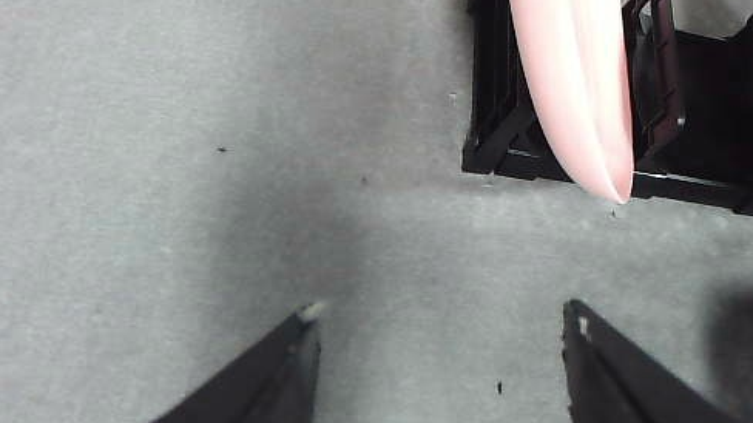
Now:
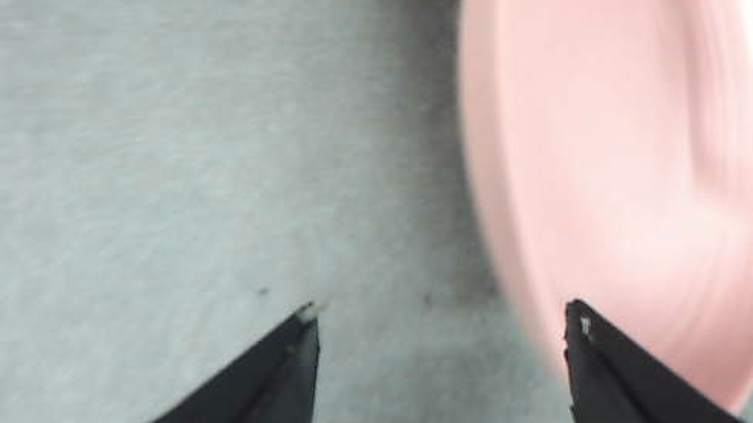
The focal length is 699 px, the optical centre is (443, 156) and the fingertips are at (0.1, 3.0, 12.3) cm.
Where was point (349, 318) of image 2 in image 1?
[294, 183]
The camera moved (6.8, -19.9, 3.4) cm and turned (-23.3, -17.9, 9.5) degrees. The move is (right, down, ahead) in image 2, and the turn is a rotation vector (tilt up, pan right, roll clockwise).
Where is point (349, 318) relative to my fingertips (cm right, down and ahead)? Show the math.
In image 1: (294, 183)
Lens distortion: small
Corrected for the turn = (294, 183) rotated by (23.3, 17.9, -9.5) degrees = (496, -105)
Disparity in y = -105 - 318 = -423 px
Pixels from centre = -105 - 156 = -261 px
Depth = (focal length * move down - pixels from centre * move ahead) / disparity = (699 * (-19.9) - (-261) * 3.4) / (-423) = (-13910.1 - (-887.4)) / (-423) = -13022.7 / (-423) = 30.8 cm
Right of the camera = (x - centre x) * depth / focal length = (349 - 443) * 30.8 / 699 = -4.1 cm
Down from the camera = (y - centre y) * depth / focal length = (318 - 156) * 30.8 / 699 = 7.1 cm
Offset = (right, down, depth) - fingertips = (-4.1, 7.1, 30.8) - (0.1, 3.0, 12.3) = (-4.2, 4.1, 18.5) cm
Would the fingertips close on that exact spot? no
